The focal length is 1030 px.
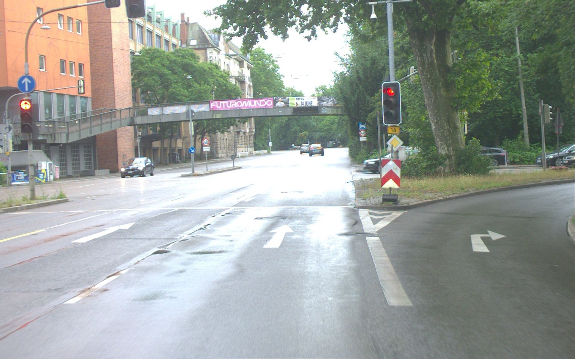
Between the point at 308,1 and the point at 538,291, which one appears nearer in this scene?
the point at 538,291

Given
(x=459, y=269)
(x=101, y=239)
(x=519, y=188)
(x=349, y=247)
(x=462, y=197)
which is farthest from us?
(x=519, y=188)

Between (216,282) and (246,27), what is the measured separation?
28.4m

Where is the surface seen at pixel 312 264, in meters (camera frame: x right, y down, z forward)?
(0.36, 1.18, 13.78)

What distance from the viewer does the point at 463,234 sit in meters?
19.5

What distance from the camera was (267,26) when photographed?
132 ft

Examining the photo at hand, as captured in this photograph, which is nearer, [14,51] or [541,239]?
[541,239]

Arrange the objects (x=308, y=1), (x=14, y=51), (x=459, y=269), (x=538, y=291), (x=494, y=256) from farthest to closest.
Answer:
(x=14, y=51), (x=308, y=1), (x=494, y=256), (x=459, y=269), (x=538, y=291)

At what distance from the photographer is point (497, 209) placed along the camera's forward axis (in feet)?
88.1

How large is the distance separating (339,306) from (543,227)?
42.6 feet

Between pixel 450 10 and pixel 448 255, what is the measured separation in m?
31.3

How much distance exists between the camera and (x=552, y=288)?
11.7m

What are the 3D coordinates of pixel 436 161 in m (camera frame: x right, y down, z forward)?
(6.58, -0.60, 44.75)

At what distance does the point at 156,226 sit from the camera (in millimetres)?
21230

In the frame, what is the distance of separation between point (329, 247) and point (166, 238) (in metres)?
3.33

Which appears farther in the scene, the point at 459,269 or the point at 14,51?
the point at 14,51

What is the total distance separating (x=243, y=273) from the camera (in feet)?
42.8

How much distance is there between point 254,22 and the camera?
1567 inches

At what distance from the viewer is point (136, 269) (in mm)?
13248

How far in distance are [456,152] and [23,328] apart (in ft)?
121

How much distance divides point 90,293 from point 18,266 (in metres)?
3.15

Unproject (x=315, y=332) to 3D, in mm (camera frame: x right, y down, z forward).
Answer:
(252, 1321, 8700)

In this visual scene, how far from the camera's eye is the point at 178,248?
16.2 m
